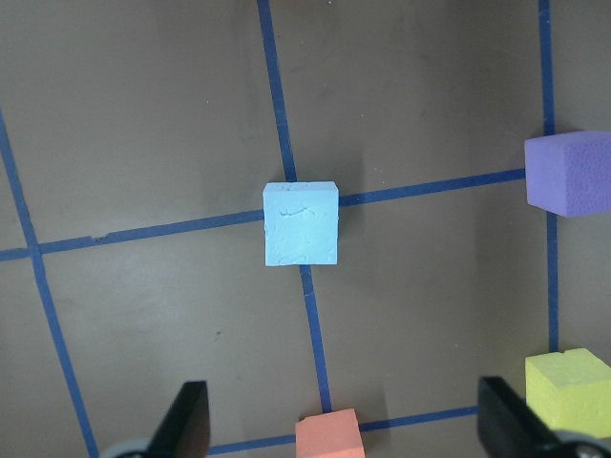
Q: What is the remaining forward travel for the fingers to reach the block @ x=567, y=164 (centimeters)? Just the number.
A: 19.4
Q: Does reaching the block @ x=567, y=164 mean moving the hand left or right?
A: right
